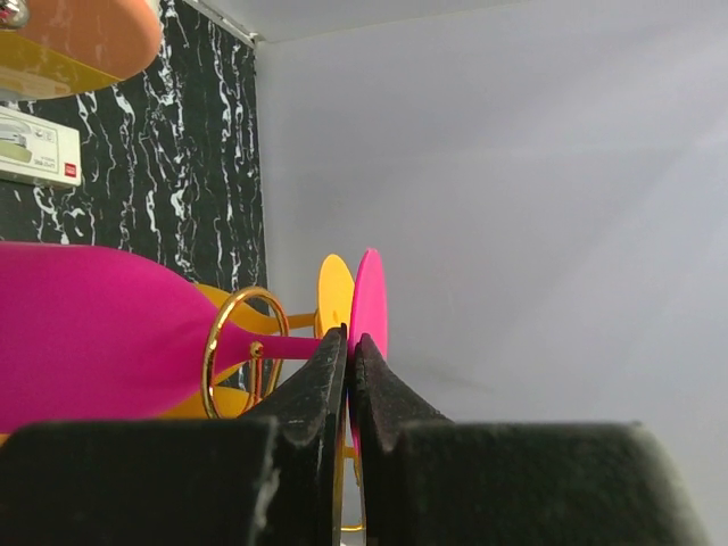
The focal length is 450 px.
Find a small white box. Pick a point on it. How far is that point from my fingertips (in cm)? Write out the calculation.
Where the fingertips would meet: pixel (350, 332), depth ≈ 14.9 cm
Small white box: pixel (39, 148), depth ≈ 38.8 cm
Forward = object depth - fingertip depth = 38.8 - 14.9 = 23.9 cm
Right of the fingertips ≈ -27.7 cm
Down from the fingertips ≈ -13.1 cm
Straight-line distance = √(forward² + right² + down²) = √(23.9² + (-27.7)² + (-13.1)²) = 38.9 cm
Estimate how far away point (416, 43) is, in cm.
77.6
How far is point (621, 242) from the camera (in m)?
0.68
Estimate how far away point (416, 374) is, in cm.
82.4
